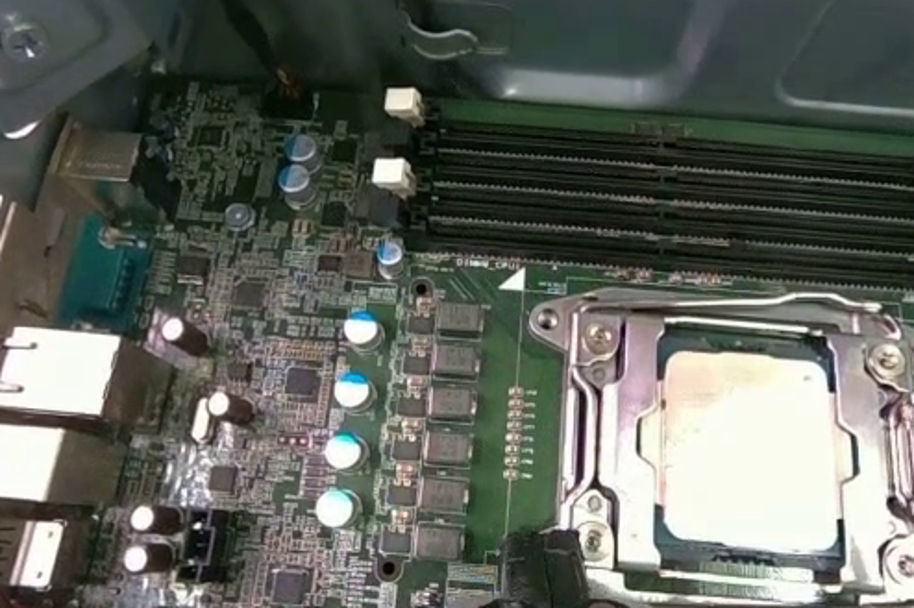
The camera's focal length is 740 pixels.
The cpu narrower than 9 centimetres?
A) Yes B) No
A
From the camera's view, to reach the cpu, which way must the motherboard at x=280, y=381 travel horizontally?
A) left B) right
B
